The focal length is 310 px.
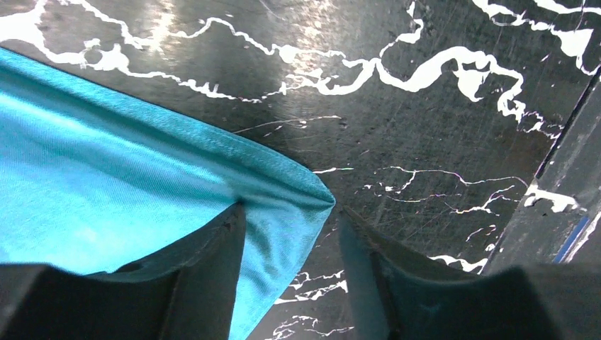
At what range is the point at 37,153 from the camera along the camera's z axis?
12.3cm

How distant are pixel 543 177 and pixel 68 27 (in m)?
0.269

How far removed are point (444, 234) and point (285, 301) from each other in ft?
0.369

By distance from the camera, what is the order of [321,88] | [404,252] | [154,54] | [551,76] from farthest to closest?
[551,76] > [321,88] > [154,54] > [404,252]

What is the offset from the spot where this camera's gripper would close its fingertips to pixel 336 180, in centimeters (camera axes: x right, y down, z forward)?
(2.5, -1.4, 1.5)

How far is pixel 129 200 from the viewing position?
5.61 inches

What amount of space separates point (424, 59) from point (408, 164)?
0.055m

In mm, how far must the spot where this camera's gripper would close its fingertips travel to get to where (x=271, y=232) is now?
24

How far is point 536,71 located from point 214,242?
18.6 cm

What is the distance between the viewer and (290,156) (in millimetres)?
153

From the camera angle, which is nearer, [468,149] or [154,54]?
[154,54]

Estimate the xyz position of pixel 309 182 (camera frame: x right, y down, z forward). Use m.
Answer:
(0.008, 0.005, 0.160)

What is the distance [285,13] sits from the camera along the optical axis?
12.5cm

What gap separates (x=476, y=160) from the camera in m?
0.181

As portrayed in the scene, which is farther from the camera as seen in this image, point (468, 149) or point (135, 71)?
point (468, 149)

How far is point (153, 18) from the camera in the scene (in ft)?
0.378

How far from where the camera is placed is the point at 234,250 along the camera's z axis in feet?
0.396

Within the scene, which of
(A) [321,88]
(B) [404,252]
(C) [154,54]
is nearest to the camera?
(B) [404,252]

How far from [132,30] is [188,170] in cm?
6.0

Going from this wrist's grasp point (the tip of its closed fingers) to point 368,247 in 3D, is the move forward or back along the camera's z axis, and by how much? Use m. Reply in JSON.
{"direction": "back", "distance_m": 0.058}

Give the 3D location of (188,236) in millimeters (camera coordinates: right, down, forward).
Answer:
(-35, 21, 100)

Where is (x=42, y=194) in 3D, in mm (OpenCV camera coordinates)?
(-110, 9, 132)

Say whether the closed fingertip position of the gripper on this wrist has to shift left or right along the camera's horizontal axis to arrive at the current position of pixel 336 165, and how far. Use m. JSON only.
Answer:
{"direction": "right", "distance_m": 0.024}

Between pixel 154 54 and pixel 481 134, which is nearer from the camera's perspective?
pixel 154 54

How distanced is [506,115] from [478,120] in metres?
0.019

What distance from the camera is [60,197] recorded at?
0.134 m

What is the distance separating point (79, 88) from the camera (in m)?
0.119
